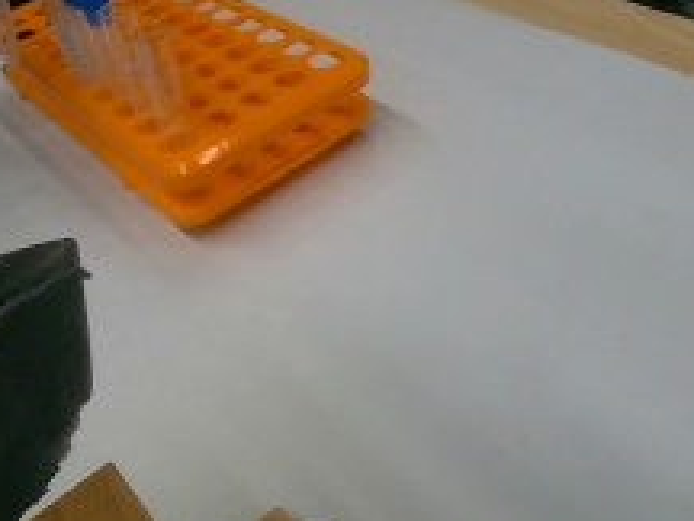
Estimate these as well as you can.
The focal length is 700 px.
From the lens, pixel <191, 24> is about 0.402 m away.
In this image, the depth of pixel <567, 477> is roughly 0.234 m.
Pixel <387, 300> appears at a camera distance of 0.298 m.
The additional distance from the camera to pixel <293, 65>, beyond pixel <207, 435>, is 0.089 m.
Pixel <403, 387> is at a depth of 0.266 m.
